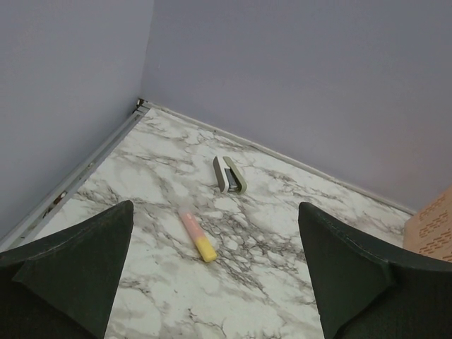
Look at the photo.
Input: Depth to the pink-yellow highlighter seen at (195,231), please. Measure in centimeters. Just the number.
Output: 48.5
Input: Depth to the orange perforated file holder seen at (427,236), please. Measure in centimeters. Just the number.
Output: 62.4
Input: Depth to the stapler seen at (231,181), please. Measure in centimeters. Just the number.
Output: 60.9
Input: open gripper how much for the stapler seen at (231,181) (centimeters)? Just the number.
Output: 5.2
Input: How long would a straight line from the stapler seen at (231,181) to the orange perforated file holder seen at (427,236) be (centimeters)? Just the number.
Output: 46.6
